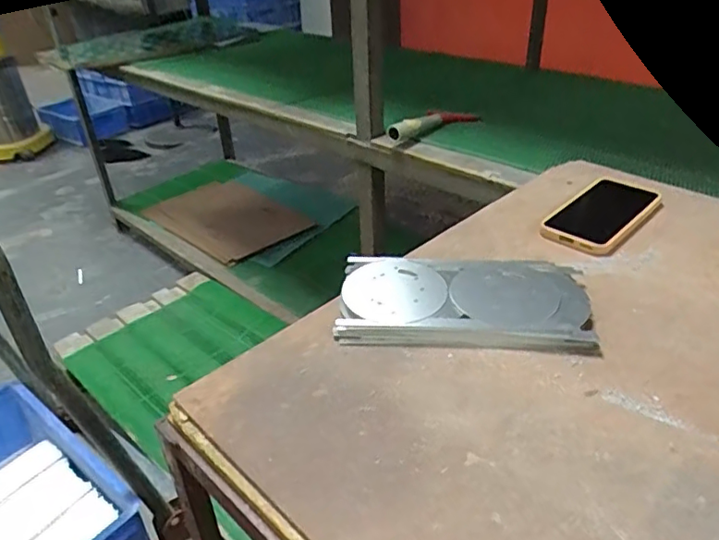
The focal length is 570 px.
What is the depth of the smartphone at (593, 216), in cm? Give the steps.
Edge pixels: (540, 231), (661, 195)
Real span across the view ≈ 14.5 cm
Span in the image = √((661 − 540)² + (231 − 195)²) = 126 px
Depth = focal length × real span / span in the image = 570 × 14.5 / 126 = 65.6 cm
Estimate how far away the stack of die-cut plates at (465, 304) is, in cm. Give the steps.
Edge pixels: (339, 301), (591, 309)
Real span across the view ≈ 23.2 cm
Span in the image = √((591 − 339)² + (309 − 301)²) = 252 px
Depth = focal length × real span / span in the image = 570 × 23.2 / 252 = 52.5 cm
